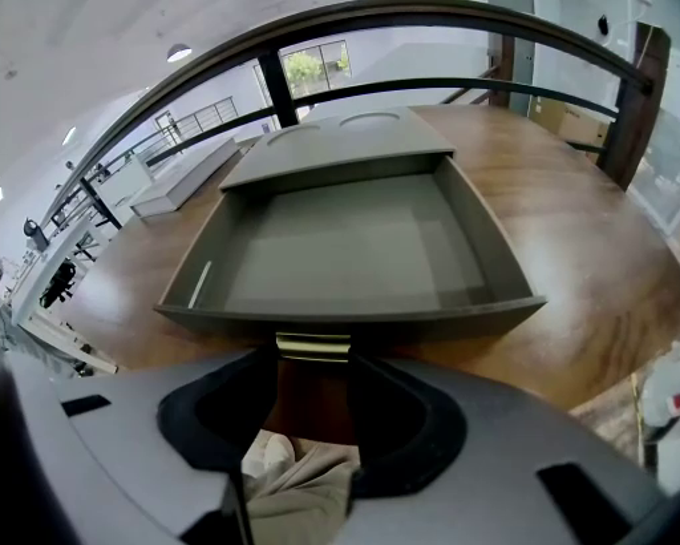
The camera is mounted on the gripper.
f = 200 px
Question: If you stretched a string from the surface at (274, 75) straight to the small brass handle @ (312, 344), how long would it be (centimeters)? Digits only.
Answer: 66.9

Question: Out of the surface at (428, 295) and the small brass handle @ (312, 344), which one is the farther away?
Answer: surface at (428, 295)

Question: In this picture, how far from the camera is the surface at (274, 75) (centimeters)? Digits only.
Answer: 38.2

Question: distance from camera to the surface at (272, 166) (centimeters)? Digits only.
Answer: 18.3

